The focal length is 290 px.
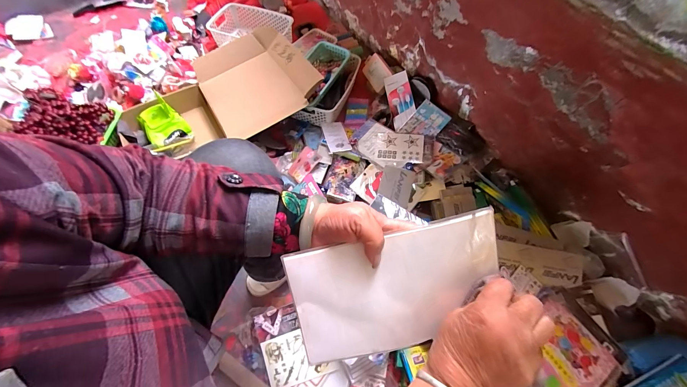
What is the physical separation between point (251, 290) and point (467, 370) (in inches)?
23.53

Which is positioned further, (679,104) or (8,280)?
(679,104)

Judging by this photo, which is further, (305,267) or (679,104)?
(679,104)

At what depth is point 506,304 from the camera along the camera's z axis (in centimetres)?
26.7

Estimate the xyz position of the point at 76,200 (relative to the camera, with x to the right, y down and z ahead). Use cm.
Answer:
(-19.8, 0.5, 21.6)

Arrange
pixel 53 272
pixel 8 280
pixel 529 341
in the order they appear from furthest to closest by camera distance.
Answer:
1. pixel 529 341
2. pixel 53 272
3. pixel 8 280

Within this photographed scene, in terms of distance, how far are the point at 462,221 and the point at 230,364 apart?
65.4 cm

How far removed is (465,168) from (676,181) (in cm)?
39.6

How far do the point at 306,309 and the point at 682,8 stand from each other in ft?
2.161

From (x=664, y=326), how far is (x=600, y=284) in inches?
5.42

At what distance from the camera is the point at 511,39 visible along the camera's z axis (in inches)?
25.41

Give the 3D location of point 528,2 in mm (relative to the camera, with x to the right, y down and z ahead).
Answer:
(365, -376, 577)

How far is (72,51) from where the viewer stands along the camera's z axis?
4.080 feet

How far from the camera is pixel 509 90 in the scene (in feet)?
2.341

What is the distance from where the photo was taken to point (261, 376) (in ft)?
2.208

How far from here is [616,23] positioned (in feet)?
1.577

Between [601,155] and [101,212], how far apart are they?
0.823m

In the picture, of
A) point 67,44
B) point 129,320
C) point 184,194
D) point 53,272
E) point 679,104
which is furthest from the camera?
point 67,44

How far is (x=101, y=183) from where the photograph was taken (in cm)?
24.9

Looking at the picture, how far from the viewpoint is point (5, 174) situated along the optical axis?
0.180 metres

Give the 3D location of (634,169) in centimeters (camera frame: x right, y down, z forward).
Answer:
(56.2, -4.7, 56.4)

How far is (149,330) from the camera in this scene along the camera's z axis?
0.748ft

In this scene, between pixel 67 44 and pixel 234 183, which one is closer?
pixel 234 183
